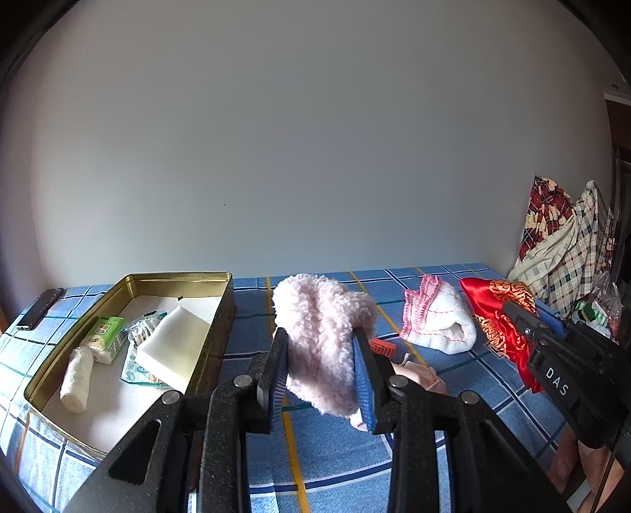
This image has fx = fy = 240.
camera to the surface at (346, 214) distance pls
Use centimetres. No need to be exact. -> 43 centimetres
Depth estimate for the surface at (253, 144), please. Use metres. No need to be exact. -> 0.35 metres
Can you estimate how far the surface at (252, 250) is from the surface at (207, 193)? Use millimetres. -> 128 millimetres
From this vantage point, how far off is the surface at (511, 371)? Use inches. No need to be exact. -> 8 inches
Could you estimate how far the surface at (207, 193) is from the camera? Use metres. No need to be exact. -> 0.36 metres
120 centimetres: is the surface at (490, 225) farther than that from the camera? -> nope
